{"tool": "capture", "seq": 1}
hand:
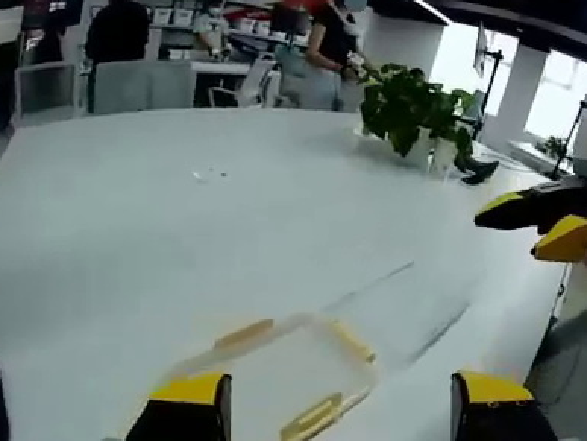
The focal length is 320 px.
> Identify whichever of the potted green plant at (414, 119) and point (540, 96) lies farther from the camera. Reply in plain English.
Of the potted green plant at (414, 119) and point (540, 96), the one sitting further away is point (540, 96).
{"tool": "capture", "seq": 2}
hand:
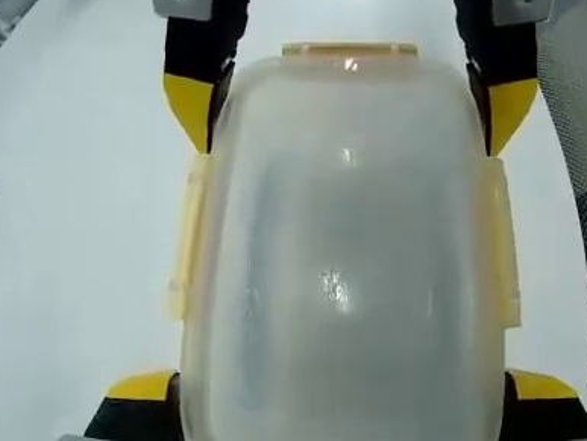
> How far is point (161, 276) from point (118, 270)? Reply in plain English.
The estimated distance from point (118, 270) to point (161, 276) is 3.9 centimeters.
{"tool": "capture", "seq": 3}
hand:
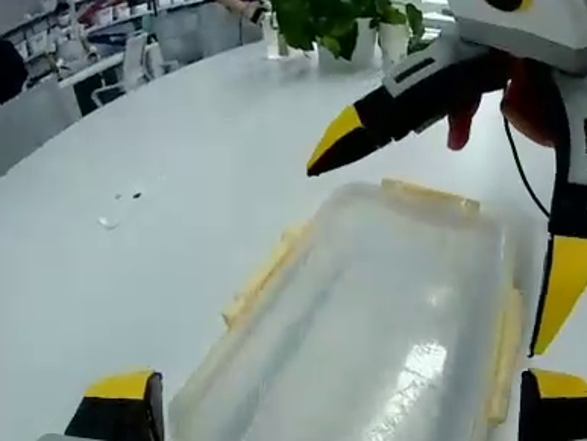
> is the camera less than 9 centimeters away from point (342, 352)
No.
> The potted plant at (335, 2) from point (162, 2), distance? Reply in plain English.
In the real scene, the potted plant at (335, 2) and point (162, 2) are separated by 468.3 centimeters, point to point.
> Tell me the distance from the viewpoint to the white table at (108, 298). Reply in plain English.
The distance from the camera to the white table at (108, 298) is 24.0 centimeters.
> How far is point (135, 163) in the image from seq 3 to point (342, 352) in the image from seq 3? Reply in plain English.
As the crow flies, point (135, 163) in the image from seq 3 to point (342, 352) in the image from seq 3 is 39.6 centimeters.
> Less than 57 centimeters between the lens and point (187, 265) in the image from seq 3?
Yes.
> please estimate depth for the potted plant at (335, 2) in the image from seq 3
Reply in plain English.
The camera sees the potted plant at (335, 2) in the image from seq 3 at a depth of 53.7 centimeters.
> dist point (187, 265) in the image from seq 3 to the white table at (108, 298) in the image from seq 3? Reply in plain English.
Point (187, 265) in the image from seq 3 and the white table at (108, 298) in the image from seq 3 sit about 8.1 centimeters from each other.
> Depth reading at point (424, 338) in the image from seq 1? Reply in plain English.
The distance from the camera to point (424, 338) in the image from seq 1 is 32.4 centimeters.
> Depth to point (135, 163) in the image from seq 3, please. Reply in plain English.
Point (135, 163) in the image from seq 3 sits 43.0 centimeters from the camera.
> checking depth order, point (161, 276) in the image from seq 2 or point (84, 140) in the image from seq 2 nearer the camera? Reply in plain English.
For point (161, 276) in the image from seq 2 versus point (84, 140) in the image from seq 2, closer to the camera is point (161, 276) in the image from seq 2.
